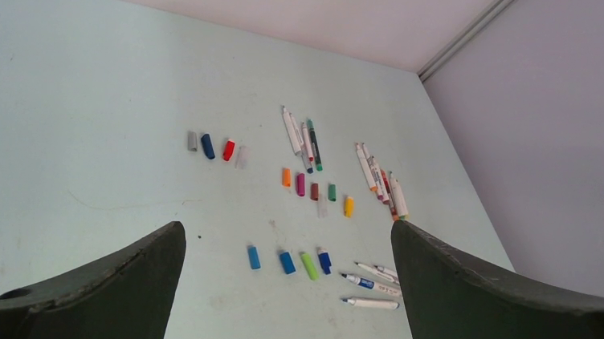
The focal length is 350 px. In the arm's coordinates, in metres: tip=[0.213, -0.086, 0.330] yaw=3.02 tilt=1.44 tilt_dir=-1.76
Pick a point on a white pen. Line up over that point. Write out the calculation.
White pen: pixel (361, 302)
Where the gripper would land: (162, 329)
Gap right in the picture ≈ 0.291 m
Gap up in the picture ≈ 0.059 m
Picture right, in the arm's axes = (cos(yaw), sin(yaw)) = (cos(3.02), sin(3.02)) = (-0.993, 0.121)
Picture up, in the arm's axes = (-sin(yaw), cos(yaw)) = (-0.121, -0.993)
Move = gap right · picture right + gap up · picture up = 0.291 · (-0.993, 0.121) + 0.059 · (-0.121, -0.993) = (-0.296, -0.023) m
New position = tip + move = (0.213, -0.086) + (-0.296, -0.023) = (-0.083, -0.109) m
Distance to move = √((-0.296)² + (-0.023)²) = 0.297 m
Lined up to begin with (within 0.02 m)? 0.297 ≥ 0.02, so no
